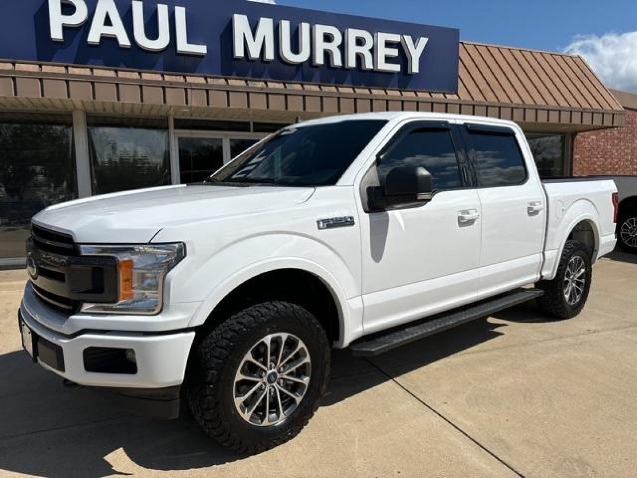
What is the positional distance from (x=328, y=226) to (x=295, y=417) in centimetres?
114

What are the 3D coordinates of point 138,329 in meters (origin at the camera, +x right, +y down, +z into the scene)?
(-0.86, 0.43, 2.42)

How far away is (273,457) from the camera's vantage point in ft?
9.39

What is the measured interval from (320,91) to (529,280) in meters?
5.38

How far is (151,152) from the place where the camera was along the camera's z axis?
30.8 feet

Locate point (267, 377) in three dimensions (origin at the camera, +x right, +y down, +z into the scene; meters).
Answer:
(-0.29, 0.78, 2.86)

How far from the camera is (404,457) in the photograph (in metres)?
2.86

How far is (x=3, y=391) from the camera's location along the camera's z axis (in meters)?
3.78

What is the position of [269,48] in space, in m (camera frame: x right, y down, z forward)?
(-0.84, -3.24, 8.63)

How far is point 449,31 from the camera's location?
33.9ft

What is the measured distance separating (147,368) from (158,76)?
6.66m

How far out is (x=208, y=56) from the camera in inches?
330

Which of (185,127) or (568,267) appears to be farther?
(185,127)

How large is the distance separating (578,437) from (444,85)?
8.52 meters

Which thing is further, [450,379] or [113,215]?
[450,379]

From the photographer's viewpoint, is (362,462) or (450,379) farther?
(450,379)

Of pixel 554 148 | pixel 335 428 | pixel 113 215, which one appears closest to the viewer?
pixel 113 215

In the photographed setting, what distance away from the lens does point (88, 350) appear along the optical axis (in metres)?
2.47

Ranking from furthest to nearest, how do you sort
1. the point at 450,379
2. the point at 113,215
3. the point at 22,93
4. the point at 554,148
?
the point at 554,148 → the point at 22,93 → the point at 450,379 → the point at 113,215

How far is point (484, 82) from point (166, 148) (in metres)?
6.83

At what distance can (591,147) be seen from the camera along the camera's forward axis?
44.5 ft

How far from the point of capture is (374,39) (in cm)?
952

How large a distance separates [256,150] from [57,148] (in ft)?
19.8
